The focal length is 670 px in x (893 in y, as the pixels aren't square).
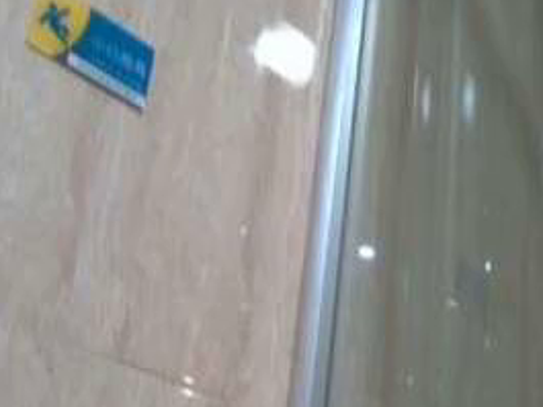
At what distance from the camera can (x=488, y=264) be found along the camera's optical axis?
673 millimetres

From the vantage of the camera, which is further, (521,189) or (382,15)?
(382,15)

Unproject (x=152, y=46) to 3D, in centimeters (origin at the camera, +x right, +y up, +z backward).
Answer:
(-12.9, 13.5, -82.9)

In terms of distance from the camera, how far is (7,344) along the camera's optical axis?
67.7cm

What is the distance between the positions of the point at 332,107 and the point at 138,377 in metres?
0.40

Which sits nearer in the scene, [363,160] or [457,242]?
[457,242]

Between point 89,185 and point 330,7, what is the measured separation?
1.399 feet

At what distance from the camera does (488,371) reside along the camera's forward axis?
2.054ft

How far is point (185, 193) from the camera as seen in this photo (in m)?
0.81

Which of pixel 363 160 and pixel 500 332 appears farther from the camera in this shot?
pixel 363 160

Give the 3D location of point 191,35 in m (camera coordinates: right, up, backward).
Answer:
(-0.090, 0.151, -0.859)

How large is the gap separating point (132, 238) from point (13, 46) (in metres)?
0.18

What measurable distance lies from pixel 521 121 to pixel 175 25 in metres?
0.42

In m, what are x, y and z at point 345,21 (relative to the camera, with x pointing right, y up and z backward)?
(0.111, 0.202, -1.000)

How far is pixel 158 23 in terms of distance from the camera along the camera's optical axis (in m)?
0.84

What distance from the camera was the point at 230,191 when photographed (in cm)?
84.4

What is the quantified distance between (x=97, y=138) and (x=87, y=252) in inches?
3.75

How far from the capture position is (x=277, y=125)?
905mm

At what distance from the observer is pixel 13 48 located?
744mm

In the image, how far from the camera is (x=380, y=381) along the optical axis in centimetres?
75.3

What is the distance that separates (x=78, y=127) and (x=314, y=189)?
30.1cm
